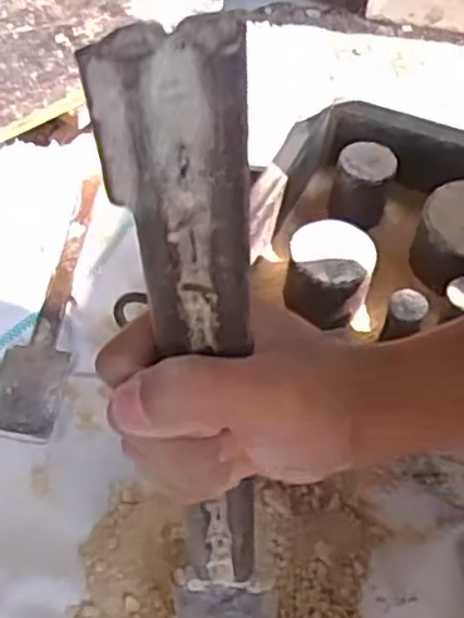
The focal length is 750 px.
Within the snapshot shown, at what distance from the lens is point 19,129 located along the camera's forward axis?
0.676 meters

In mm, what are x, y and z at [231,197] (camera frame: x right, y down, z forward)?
(-1, -28, 190)

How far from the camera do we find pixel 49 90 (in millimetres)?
692

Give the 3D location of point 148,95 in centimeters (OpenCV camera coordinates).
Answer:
(-1.9, -4.8, 16.5)

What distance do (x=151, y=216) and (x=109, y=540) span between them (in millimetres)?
398

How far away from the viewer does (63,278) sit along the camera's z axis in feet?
2.144

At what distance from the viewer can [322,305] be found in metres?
0.550

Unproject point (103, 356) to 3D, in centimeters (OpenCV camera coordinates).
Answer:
(-4.3, 1.6, 24.7)

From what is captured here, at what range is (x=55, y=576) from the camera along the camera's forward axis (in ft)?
1.717

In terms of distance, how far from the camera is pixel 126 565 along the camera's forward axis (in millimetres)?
521

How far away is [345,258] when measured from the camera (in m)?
0.544

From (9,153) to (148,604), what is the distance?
0.427m

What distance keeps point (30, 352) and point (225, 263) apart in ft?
1.447

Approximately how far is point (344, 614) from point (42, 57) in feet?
1.825

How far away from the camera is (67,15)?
758mm

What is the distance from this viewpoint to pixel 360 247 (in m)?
0.546

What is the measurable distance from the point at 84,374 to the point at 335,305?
212 mm

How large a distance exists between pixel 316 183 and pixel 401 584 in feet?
1.026
